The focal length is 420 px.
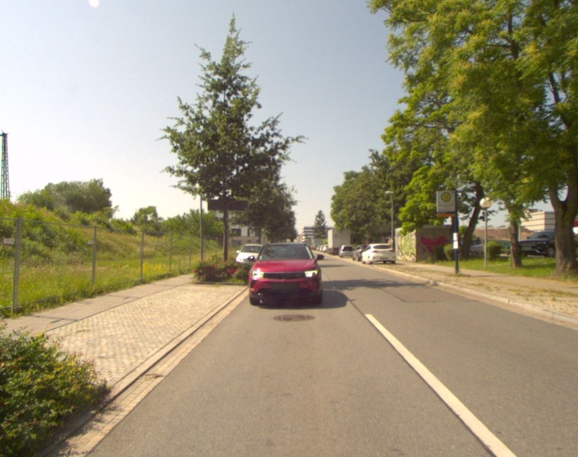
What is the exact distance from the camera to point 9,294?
991cm

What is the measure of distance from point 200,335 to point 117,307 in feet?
12.9

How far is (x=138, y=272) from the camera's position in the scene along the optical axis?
61.9ft

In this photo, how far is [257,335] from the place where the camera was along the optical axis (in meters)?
7.53

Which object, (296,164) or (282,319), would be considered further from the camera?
(296,164)

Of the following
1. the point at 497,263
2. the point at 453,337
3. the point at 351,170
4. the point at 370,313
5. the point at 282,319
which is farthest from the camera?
the point at 351,170

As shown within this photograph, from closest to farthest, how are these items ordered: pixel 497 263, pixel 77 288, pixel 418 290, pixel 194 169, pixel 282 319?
pixel 282 319 → pixel 77 288 → pixel 418 290 → pixel 194 169 → pixel 497 263

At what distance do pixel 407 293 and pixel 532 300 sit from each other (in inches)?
141

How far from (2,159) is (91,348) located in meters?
64.5

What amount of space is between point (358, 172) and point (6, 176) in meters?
49.2

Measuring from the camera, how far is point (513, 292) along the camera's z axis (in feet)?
37.8

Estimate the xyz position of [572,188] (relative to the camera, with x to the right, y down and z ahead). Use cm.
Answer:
(965, -134, 1484)

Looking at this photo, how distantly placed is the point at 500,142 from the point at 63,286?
51.2ft

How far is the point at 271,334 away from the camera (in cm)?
767

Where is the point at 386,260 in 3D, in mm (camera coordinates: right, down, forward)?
(6546, 2210, 28716)

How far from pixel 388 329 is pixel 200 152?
1096 cm

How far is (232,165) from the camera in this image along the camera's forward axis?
15.7 metres

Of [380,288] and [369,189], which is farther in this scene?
[369,189]

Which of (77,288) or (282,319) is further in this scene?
(77,288)

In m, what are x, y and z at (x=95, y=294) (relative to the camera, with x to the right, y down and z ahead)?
(-5.42, 1.83, 11.51)

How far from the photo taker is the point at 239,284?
1594 cm

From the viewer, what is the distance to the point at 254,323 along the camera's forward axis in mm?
8692

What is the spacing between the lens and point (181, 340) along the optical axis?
7081 millimetres
